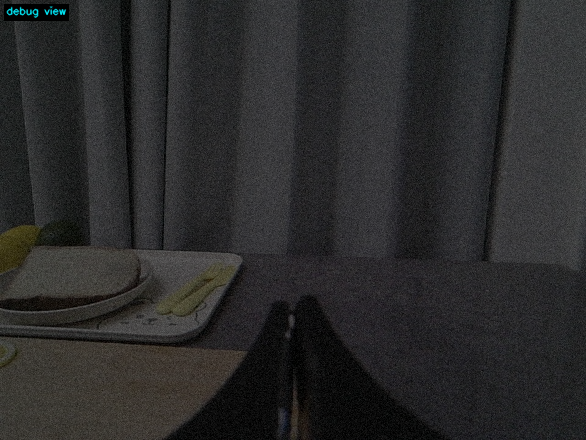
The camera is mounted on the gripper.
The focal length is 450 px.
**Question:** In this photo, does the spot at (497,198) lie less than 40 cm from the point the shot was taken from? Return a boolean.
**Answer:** False

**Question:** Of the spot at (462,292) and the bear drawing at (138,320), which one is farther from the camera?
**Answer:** The spot at (462,292)

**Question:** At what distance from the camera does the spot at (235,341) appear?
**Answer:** 48.7 cm

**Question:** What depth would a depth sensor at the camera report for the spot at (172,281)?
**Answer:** 64.2 cm

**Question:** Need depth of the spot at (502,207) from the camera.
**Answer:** 71.9 cm

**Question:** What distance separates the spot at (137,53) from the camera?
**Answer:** 72.3 cm

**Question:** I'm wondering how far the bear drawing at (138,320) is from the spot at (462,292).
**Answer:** 42.0 cm

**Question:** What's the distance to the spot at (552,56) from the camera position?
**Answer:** 66.4 cm

